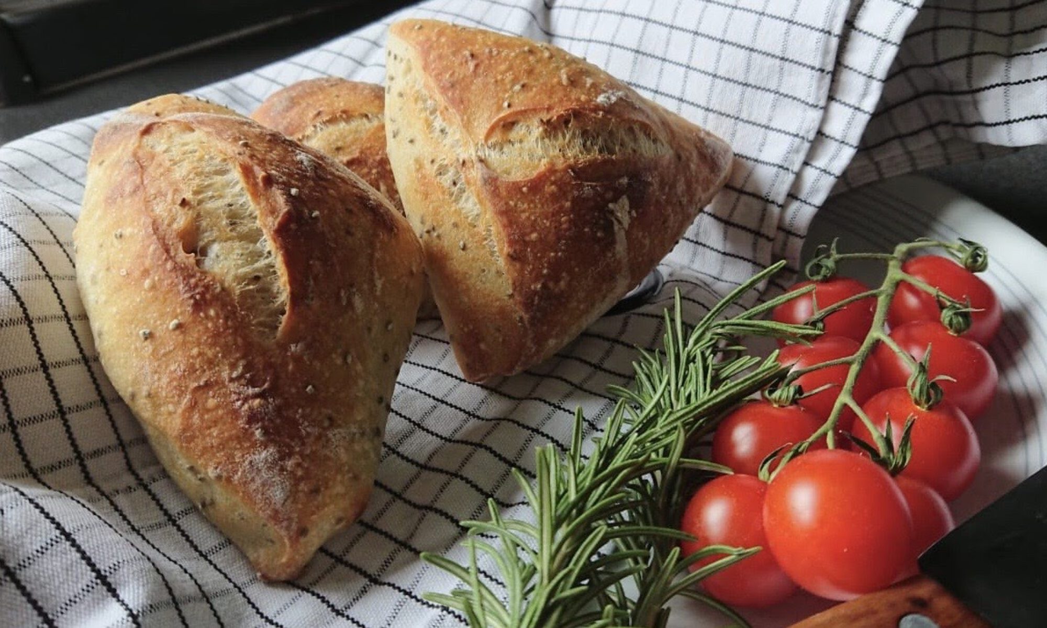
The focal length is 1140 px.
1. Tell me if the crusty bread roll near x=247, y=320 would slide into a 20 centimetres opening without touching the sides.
Yes.
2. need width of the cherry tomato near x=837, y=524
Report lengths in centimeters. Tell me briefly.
The cherry tomato near x=837, y=524: about 2.8 centimetres.
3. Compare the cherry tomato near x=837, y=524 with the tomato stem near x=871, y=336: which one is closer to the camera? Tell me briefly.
That's the cherry tomato.
